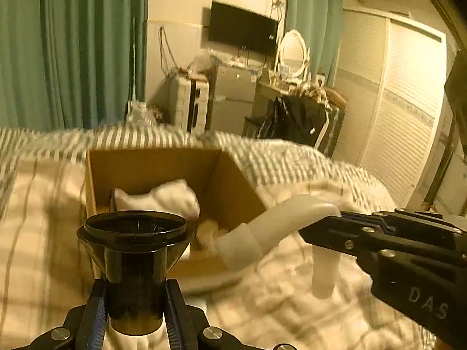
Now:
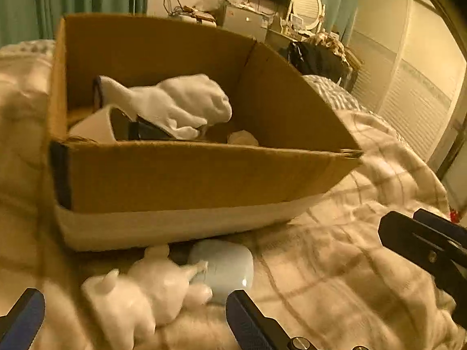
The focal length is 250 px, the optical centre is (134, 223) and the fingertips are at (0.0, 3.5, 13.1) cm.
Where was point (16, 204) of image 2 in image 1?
[69, 277]
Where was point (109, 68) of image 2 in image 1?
[120, 181]
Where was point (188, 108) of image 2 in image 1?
[171, 211]
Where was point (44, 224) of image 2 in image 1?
[85, 288]
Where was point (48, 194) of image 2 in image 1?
[87, 271]
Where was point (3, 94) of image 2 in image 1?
[45, 197]
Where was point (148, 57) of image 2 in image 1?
[145, 172]
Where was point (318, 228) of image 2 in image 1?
[257, 285]
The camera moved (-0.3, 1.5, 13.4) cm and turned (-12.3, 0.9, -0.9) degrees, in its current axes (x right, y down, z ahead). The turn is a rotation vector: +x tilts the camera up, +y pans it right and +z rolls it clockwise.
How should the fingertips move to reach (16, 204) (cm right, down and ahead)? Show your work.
Match in image 1: (69, 277)
Lens distortion: too large to triangulate
Depth by eye: about 15.1 cm
Right of the camera: about -7.7 cm
Down from the camera: about -1.2 cm
Offset = (right, down, depth) - fingertips = (-7.7, -1.2, 15.1) - (0.0, 3.5, 13.1) = (-7.7, -4.7, 2.0) cm
Is that point where the fingertips would close? no
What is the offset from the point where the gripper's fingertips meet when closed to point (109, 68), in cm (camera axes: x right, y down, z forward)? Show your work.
Match in image 1: (120, 181)
Lens distortion: too large to triangulate
Depth by eye: about 21.6 cm
Right of the camera: about -2.5 cm
Down from the camera: about -15.6 cm
Offset = (right, down, depth) - fingertips = (-2.5, -15.6, 21.6) - (0.0, 3.5, 13.1) = (-2.5, -19.1, 8.5) cm
Is that point where the fingertips would close? no
